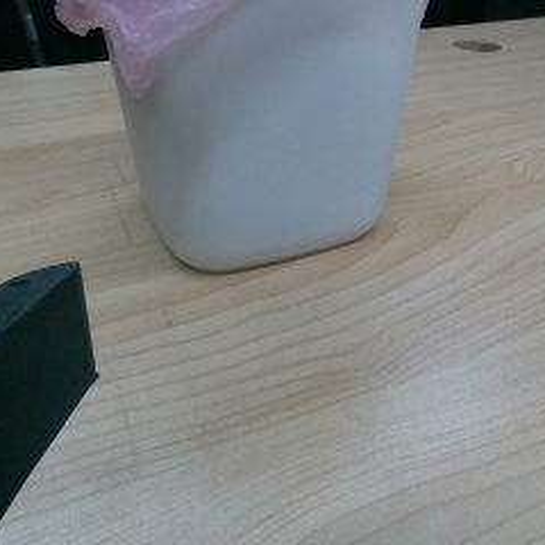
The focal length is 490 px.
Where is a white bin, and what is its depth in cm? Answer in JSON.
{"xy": [264, 119], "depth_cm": 16.5}
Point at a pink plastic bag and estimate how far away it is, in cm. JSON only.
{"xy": [141, 32], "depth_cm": 12.5}
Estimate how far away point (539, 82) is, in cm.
41.6
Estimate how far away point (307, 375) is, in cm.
16.4
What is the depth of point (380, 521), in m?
0.126
